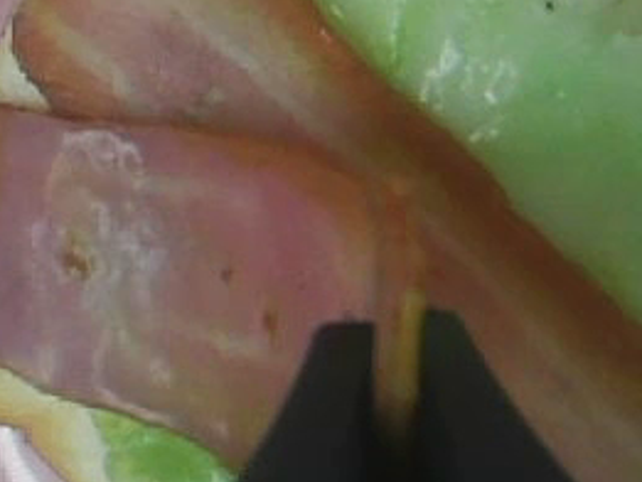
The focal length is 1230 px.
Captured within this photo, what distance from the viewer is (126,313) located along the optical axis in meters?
0.174

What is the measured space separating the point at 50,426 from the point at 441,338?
0.318 ft

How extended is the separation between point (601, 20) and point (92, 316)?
8.2 centimetres

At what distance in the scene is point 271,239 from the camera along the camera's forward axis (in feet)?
0.523

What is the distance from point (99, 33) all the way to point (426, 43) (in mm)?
49

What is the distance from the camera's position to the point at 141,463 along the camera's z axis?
18.7 centimetres

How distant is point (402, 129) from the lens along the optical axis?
0.551 ft

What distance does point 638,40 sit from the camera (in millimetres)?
161

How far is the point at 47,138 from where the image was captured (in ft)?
0.602

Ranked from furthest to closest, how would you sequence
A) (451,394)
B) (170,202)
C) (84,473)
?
1. (84,473)
2. (170,202)
3. (451,394)

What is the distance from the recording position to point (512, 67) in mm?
165

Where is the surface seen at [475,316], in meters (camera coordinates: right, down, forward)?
(0.021, 0.010, 0.168)

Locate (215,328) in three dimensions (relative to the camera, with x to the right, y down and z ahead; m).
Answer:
(-0.014, 0.011, 0.165)

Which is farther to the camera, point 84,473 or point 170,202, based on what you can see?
point 84,473

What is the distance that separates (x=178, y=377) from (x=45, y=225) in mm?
33

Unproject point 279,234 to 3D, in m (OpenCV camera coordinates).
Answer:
(-0.005, -0.001, 0.159)

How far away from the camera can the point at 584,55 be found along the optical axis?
0.533ft

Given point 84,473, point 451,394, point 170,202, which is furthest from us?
point 84,473

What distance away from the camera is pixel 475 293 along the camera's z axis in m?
0.167

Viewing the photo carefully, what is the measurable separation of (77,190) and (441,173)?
53mm

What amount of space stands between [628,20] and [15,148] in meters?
0.093
